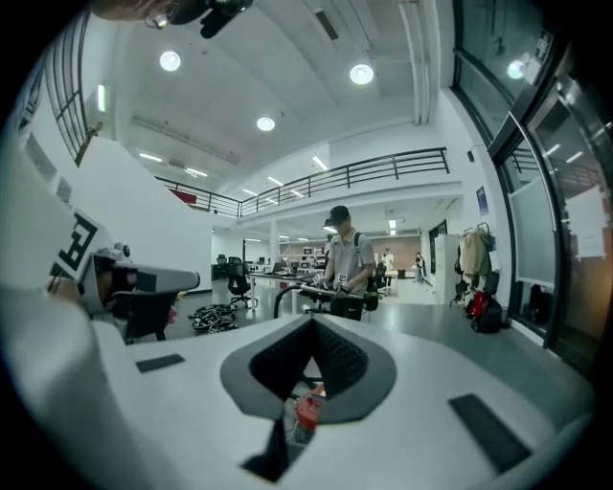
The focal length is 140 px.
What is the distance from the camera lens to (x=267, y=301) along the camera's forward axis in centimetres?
336.5

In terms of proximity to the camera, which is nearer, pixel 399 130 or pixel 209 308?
pixel 209 308

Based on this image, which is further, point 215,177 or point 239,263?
point 215,177

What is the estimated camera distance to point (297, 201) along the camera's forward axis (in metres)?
4.33

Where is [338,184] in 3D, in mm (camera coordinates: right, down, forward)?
(790, -1752, 4049)

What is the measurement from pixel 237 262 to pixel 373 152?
4.51m

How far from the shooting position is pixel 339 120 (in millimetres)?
3698

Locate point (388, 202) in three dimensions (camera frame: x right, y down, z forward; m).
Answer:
(1.852, -0.997, 3.193)

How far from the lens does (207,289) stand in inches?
143.50

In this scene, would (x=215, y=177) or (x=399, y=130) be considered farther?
(x=215, y=177)

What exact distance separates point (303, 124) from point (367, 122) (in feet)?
7.12

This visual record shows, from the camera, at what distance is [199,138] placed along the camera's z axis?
14.510ft

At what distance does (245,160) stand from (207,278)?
5.63 meters

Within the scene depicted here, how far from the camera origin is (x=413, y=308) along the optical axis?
2541 mm

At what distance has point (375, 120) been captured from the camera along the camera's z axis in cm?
330.4

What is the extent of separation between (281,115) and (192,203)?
4.55 m

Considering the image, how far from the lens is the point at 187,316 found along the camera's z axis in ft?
6.42
